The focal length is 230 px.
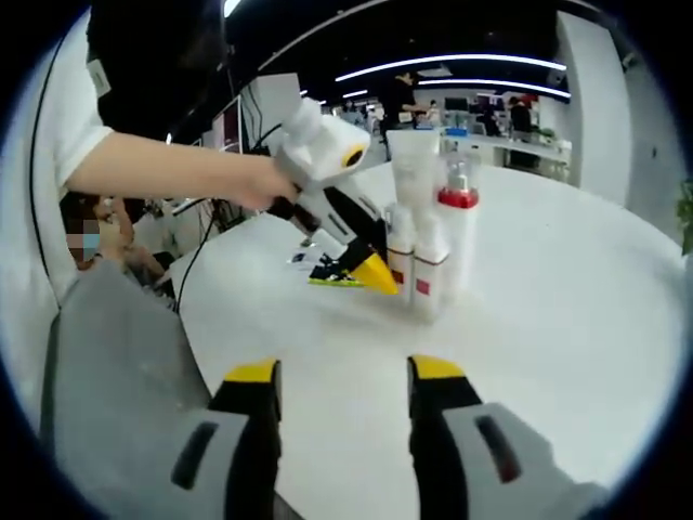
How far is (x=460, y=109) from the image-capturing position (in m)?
3.84

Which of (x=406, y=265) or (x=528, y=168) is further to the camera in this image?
(x=528, y=168)

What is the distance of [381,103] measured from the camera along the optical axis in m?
1.95

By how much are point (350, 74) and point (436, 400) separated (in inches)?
229.91

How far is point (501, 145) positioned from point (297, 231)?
2.24 m

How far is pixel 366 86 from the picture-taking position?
412.5 cm

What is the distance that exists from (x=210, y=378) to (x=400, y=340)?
0.21 meters

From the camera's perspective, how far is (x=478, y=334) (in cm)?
19.9

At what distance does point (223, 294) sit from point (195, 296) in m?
0.07

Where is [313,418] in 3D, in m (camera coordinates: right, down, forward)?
(-0.026, 0.137, 0.159)

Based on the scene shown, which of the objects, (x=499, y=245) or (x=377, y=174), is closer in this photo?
(x=499, y=245)

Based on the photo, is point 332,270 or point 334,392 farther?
point 332,270

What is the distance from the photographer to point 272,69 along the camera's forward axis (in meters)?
3.31

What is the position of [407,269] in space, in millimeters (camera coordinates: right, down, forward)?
(59, 10, 208)

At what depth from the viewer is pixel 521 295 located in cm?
22.3

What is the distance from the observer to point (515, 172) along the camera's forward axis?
27.66 inches

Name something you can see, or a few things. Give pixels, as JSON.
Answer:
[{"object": "white table", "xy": [541, 314]}]

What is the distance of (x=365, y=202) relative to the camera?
251 millimetres
